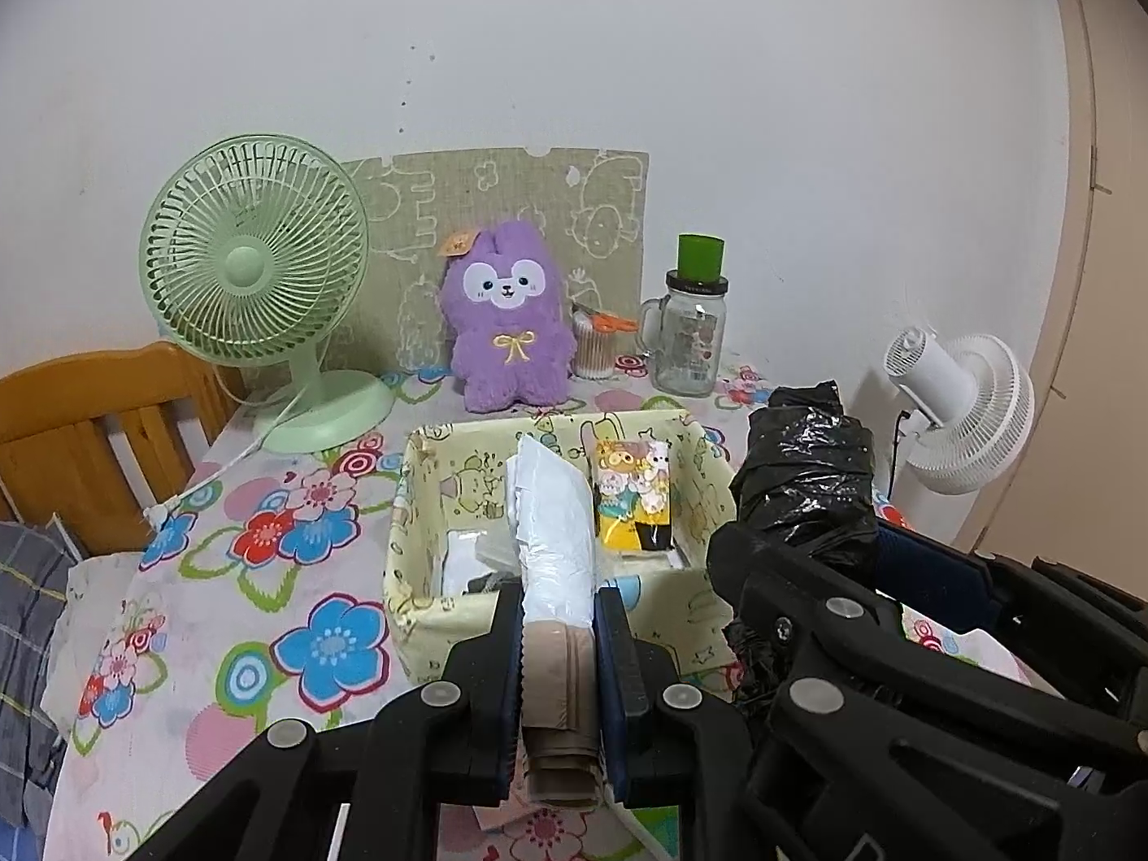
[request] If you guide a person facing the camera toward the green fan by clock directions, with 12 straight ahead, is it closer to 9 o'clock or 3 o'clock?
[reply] 3 o'clock
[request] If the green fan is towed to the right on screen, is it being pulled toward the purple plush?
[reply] yes
